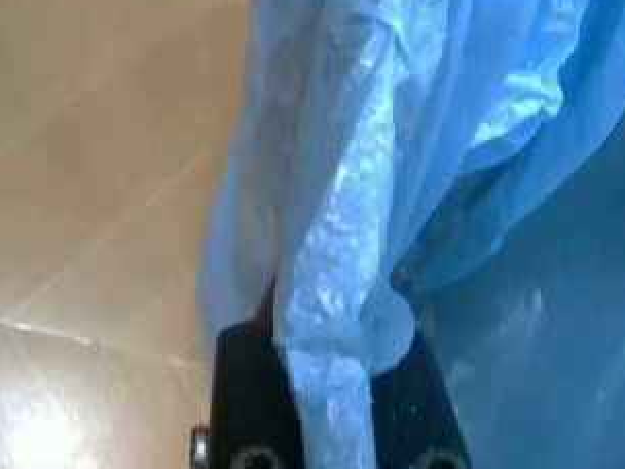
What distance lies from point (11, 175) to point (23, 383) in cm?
19.0

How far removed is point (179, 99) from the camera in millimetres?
862

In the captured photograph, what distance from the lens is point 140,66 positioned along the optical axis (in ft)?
2.816

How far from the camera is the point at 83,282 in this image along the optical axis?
0.767 m

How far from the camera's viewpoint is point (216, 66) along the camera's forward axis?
0.889m

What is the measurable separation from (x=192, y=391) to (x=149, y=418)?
55 mm

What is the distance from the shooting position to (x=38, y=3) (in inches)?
33.15

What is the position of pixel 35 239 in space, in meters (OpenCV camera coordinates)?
(-0.326, 0.004, 0.765)

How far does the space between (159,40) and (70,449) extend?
0.408 meters

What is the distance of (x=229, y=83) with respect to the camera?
0.882 metres

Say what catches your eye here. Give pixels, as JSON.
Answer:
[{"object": "crinkly light-blue bag", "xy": [591, 120]}]

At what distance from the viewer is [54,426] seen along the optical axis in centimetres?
71.7

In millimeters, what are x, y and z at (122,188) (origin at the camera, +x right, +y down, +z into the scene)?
(-233, -43, 810)

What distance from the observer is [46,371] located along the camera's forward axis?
2.396 feet
